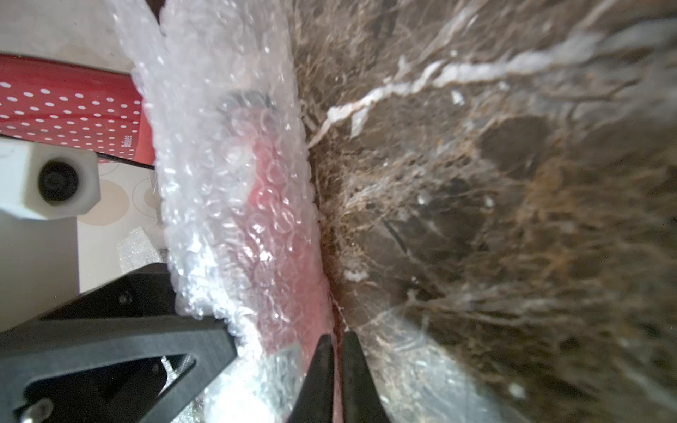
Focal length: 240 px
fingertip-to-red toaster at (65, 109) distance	38 cm.
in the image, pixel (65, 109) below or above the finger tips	Above.
